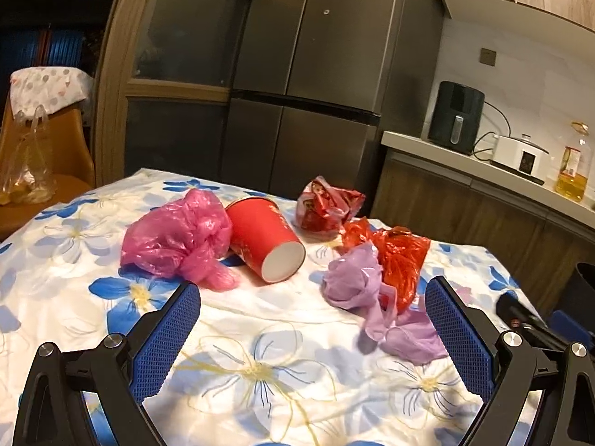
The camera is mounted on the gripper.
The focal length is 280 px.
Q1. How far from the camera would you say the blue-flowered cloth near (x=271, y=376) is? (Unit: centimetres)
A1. 16.6

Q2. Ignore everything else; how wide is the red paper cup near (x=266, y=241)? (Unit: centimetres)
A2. 6.0

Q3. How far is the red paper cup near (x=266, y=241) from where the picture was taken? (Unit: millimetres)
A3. 256

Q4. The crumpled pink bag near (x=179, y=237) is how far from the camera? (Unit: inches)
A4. 8.7

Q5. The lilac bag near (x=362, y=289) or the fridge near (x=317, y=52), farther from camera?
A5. fridge

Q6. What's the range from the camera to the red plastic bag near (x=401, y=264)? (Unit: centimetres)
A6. 28.0

